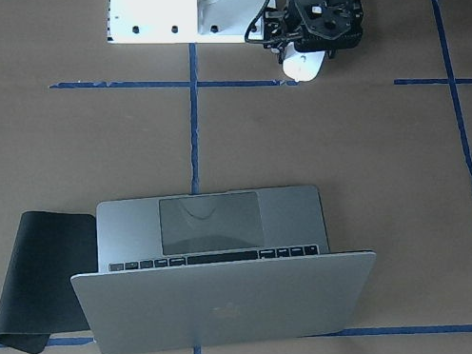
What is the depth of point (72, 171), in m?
0.925
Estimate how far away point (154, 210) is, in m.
0.896
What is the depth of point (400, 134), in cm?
97.4
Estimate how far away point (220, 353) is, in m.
0.825
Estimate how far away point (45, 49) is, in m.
1.014
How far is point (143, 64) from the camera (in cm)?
101.2
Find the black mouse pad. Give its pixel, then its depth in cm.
(39, 300), 83.9 cm
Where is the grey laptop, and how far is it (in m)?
(177, 274), 0.651 m
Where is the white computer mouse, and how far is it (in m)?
(304, 67), 0.995 m
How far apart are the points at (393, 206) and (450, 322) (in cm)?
18.1
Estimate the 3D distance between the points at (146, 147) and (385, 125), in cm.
35.6
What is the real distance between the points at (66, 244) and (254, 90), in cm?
36.9
